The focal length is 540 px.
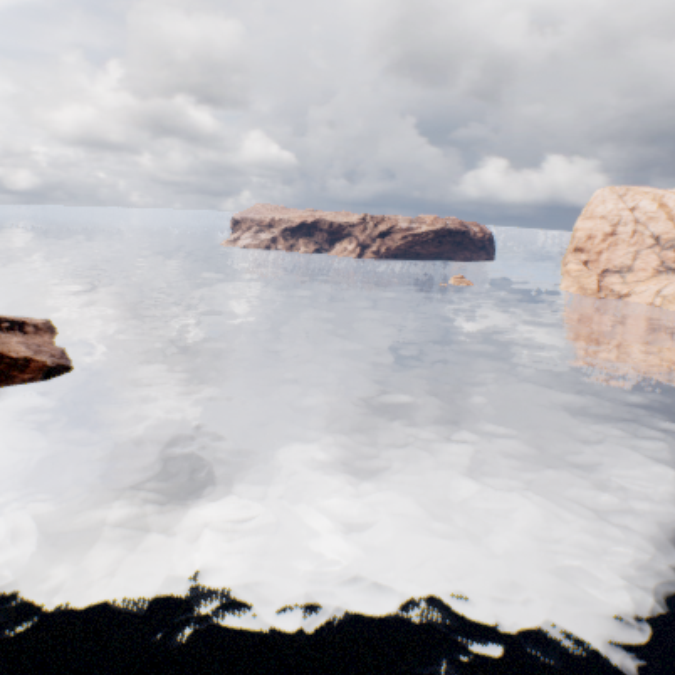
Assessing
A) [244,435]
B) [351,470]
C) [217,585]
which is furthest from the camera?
[244,435]

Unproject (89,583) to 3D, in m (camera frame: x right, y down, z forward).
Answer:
(-14.68, 14.20, 32.14)

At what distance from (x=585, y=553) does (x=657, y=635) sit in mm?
6686

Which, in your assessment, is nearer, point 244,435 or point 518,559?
point 518,559

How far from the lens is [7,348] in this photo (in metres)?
58.0

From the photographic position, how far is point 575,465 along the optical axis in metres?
53.0

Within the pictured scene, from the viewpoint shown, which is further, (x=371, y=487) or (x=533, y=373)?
(x=533, y=373)

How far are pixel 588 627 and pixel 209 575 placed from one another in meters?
21.6

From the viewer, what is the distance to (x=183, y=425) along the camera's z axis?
52.4 metres

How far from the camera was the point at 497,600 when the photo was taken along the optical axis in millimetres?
35558

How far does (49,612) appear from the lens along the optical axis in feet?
97.8

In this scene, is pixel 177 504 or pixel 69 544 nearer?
pixel 69 544

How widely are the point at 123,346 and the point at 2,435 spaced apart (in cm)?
2783

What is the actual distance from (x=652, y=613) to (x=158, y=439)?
37.3 m

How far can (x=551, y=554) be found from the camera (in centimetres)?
4030

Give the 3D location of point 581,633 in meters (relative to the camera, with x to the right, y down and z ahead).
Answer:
(12.88, 15.75, 33.95)

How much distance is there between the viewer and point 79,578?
106 ft

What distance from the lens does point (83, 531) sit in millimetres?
36301

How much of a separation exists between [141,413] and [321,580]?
27.5 meters

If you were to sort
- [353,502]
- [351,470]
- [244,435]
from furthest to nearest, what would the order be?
[244,435] → [351,470] → [353,502]

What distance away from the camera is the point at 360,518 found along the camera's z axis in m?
41.6

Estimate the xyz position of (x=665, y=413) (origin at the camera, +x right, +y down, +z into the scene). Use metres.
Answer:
(36.23, 7.91, 67.76)

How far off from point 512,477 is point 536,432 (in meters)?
11.0
